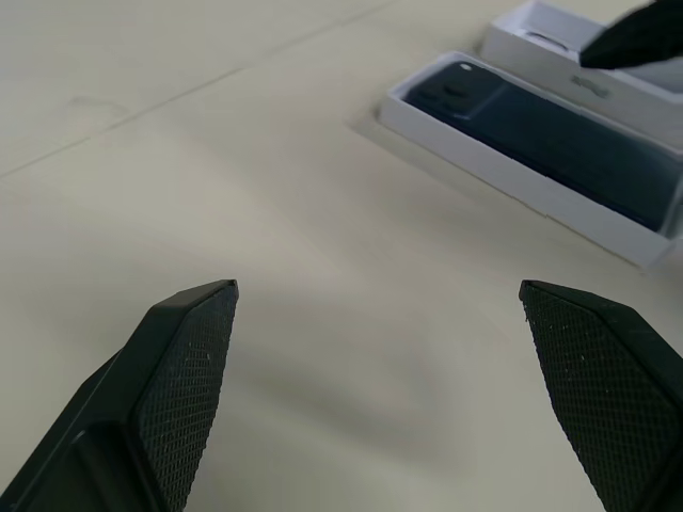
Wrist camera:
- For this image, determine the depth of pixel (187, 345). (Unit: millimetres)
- 71 millimetres
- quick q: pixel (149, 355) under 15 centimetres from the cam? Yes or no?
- yes
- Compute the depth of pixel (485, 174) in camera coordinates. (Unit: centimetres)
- 23 centimetres
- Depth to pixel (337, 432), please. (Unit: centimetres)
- 12 centimetres
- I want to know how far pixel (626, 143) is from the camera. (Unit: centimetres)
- 25 centimetres
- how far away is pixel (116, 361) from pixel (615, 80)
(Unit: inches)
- 13 inches
